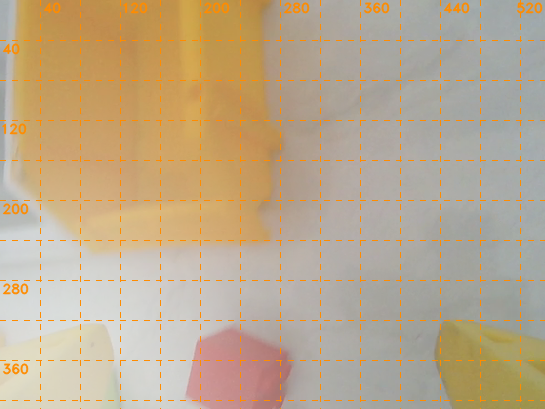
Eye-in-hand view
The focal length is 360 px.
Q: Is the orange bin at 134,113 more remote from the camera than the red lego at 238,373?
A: Yes.
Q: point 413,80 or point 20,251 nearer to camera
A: Point 413,80.
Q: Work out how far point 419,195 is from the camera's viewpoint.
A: Roughly 7 inches.
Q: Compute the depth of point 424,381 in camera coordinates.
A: Roughly 6 inches.
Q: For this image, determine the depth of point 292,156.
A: Roughly 8 inches.
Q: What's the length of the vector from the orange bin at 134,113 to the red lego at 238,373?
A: Roughly 7 inches.
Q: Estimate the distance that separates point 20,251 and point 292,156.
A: Roughly 8 inches.
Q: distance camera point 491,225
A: Roughly 6 inches.
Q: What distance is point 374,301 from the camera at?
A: Roughly 7 inches.
